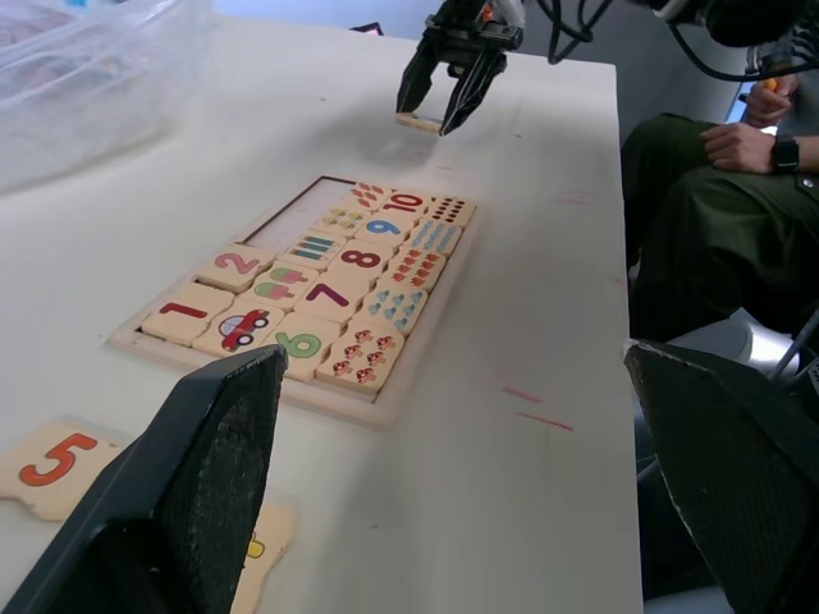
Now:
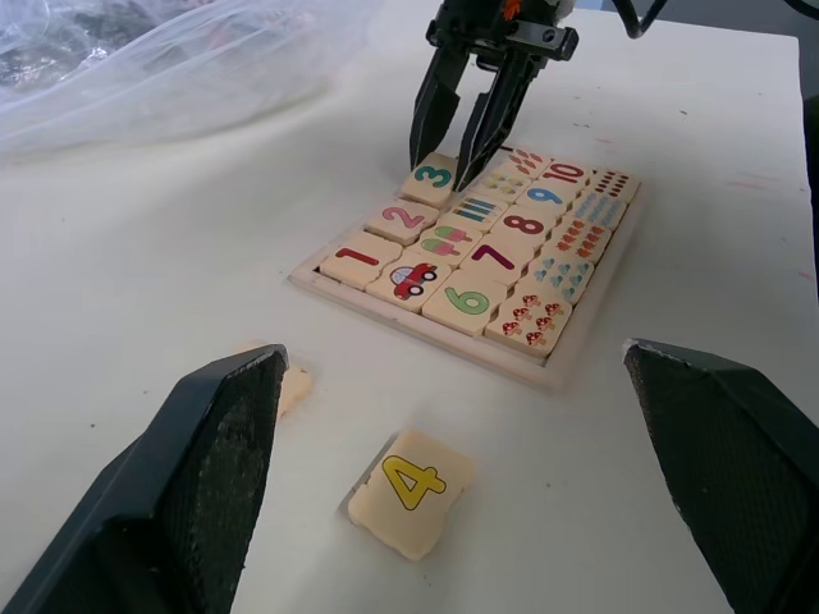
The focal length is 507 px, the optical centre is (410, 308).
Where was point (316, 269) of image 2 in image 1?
[139, 328]
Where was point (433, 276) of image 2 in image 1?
[264, 323]
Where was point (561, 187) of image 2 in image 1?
[400, 217]
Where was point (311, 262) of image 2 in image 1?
[134, 322]
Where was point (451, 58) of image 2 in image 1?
moved
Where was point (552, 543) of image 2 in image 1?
[375, 588]
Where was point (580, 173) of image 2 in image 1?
[419, 202]
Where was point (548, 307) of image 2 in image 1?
[380, 341]
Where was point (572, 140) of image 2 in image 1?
[415, 169]
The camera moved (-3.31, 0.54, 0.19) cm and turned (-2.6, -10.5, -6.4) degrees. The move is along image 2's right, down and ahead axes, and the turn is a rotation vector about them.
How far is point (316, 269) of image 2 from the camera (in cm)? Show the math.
Match in image 1: (139, 328)
Lens distortion: small
Corrected for the turn = (139, 328) rotated by (2.6, 10.5, 6.4) degrees = (249, 281)
Shift in x = 249 − 316 = -67 px
Pixels from centre = 249 − 410 = -161 px
Depth = (focal length × move right − pixels from centre × move ahead) ÷ shift = (507 × (-3.31) − (-161) × 0.19) ÷ (-67) = (-1678.17 − (-30.59)) ÷ (-67) = -1647.58 ÷ (-67) = 24.6 cm
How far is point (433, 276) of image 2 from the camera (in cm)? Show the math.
Match in image 1: (264, 323)
Lens distortion: small
Corrected for the turn = (264, 323) rotated by (2.6, 10.5, 6.4) degrees = (361, 289)
Shift in x = 361 − 433 = -72 px
Pixels from centre = 361 − 410 = -49 px
Depth = (focal length × move right − pixels from centre × move ahead) ÷ shift = (507 × (-3.31) − (-49) × 0.19) ÷ (-72) = (-1678.17 − (-9.31)) ÷ (-72) = -1668.86 ÷ (-72) = 23.2 cm
